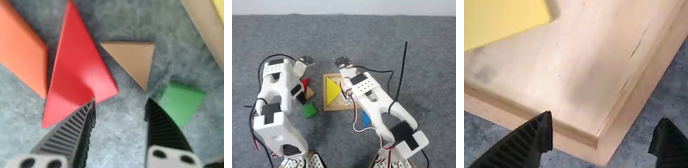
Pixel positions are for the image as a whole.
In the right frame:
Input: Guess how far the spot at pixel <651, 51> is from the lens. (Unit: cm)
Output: I'd estimate 12.9cm.
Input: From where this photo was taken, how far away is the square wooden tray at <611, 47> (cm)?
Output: The camera is 13.1cm from the square wooden tray at <611, 47>.
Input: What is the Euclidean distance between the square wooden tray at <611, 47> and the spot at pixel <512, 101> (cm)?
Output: It's about 6.3cm.
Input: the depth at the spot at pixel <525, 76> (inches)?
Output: It's roughly 5.4in from the lens.
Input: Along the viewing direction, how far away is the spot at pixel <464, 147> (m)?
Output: The spot at pixel <464, 147> sits about 0.154m away.
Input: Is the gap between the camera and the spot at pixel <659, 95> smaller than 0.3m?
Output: yes
